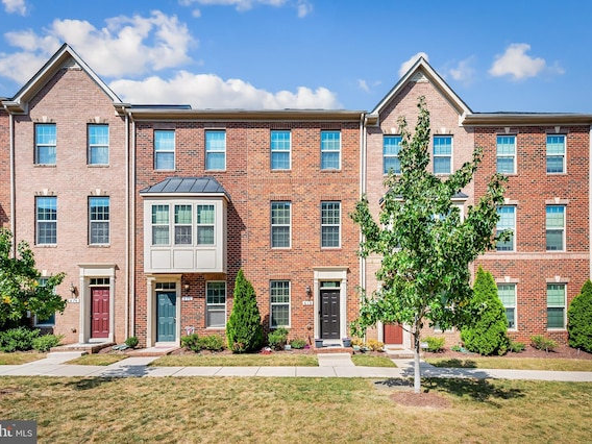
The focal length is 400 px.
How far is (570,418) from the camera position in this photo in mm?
8921

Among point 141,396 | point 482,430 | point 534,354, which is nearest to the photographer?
point 482,430

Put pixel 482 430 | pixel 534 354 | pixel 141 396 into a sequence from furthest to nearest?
pixel 534 354, pixel 141 396, pixel 482 430

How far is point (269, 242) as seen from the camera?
17.1m

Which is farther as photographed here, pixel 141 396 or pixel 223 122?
pixel 223 122

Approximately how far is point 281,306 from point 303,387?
6195 millimetres

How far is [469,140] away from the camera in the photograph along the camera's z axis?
1740 cm

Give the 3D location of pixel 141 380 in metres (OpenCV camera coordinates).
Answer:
(-4.51, 4.63, 11.61)

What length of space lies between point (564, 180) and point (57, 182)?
21979mm

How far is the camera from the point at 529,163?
1737cm

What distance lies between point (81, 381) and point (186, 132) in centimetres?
1040

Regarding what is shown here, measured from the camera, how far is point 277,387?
35.7 ft

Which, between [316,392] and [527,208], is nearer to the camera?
[316,392]

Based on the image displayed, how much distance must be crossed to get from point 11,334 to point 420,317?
15508 mm

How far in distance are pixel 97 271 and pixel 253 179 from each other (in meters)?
7.66

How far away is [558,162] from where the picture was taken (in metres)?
17.5

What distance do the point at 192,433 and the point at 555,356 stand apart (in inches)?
567

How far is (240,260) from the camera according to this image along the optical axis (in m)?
17.0

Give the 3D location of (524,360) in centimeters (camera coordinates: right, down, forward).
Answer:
(843, 509, 1461)

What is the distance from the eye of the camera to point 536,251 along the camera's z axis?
17133mm

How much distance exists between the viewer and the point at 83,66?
1717 centimetres

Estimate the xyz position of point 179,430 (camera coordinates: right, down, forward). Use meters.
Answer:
(-2.32, 4.17, 7.95)

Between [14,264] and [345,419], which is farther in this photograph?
[14,264]
